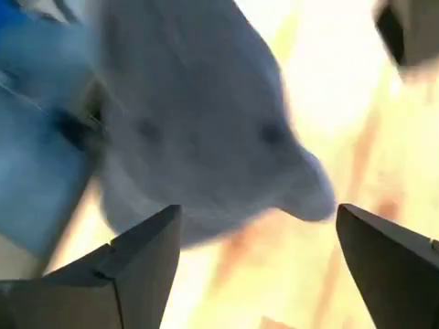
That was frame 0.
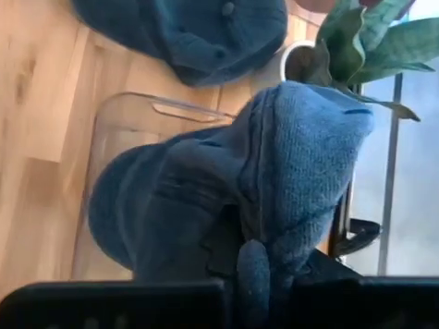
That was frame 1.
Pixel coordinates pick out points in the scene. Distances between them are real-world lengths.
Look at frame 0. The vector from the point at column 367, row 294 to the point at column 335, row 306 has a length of 15.4 cm.
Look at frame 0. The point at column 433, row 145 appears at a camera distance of 23.6 cm.
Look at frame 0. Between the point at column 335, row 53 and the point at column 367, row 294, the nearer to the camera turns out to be the point at column 367, row 294.
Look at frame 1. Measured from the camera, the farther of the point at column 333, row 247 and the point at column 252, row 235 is the point at column 333, row 247.
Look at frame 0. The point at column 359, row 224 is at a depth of 8.9 cm.
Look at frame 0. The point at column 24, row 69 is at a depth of 56.9 cm.
